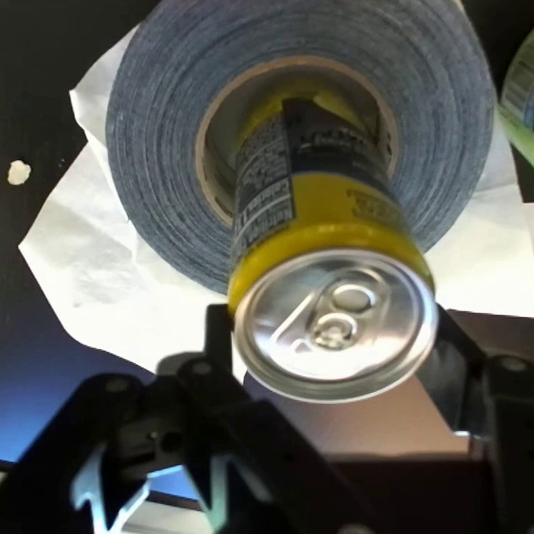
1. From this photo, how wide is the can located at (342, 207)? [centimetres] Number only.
4.8
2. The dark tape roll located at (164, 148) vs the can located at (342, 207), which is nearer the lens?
can
